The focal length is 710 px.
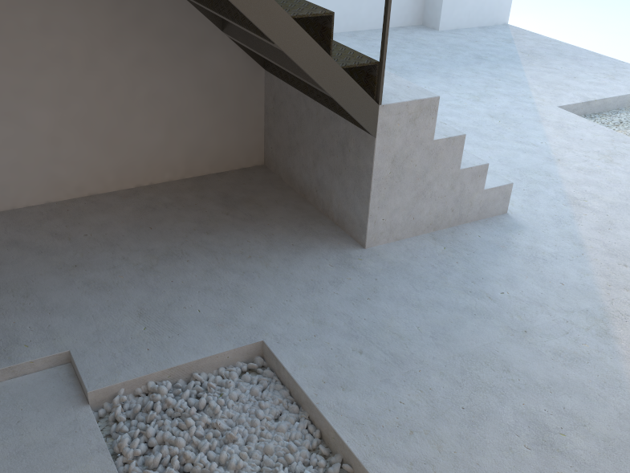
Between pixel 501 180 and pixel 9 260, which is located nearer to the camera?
pixel 9 260

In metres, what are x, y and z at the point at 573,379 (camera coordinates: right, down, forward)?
(1.00, 0.55, 2.71)

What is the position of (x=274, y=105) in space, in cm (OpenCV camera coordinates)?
(-23, -74, 409)

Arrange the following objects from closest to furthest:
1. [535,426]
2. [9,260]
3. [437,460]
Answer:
[437,460], [535,426], [9,260]

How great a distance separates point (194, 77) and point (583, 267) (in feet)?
7.41

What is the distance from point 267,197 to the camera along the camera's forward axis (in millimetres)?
3977

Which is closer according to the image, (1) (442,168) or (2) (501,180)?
(1) (442,168)

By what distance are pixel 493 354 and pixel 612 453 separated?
60 cm

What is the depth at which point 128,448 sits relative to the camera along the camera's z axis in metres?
2.36

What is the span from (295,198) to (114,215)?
986 millimetres

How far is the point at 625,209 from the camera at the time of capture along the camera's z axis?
160 inches

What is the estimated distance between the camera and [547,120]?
533 centimetres

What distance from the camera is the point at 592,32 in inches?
446

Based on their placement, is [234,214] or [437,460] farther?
[234,214]

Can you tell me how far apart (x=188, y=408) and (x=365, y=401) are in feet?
2.12

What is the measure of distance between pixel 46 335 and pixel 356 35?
533cm

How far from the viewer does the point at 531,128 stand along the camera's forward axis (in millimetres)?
5164

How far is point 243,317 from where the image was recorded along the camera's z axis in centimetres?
297

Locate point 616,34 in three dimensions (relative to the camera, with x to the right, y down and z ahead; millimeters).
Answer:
(4675, -3111, 11246)

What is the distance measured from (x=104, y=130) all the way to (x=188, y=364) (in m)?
1.64

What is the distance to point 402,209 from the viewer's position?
3533mm

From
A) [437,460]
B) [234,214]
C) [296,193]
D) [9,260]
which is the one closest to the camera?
[437,460]

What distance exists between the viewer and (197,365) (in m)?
2.73
